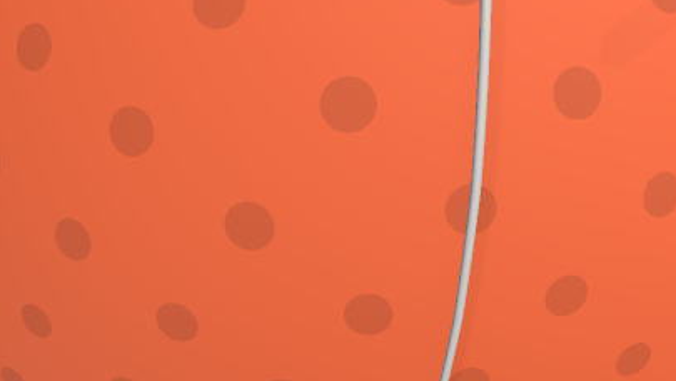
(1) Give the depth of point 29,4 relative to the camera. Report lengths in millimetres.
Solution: 154 millimetres
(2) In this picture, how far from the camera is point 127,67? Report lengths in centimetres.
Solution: 16.0 centimetres
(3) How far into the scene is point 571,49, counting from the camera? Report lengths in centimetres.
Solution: 14.7 centimetres
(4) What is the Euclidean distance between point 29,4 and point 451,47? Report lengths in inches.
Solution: 6.4 inches
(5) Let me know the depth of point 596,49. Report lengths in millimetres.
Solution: 146 millimetres
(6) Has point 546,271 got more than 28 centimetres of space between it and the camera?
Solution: no
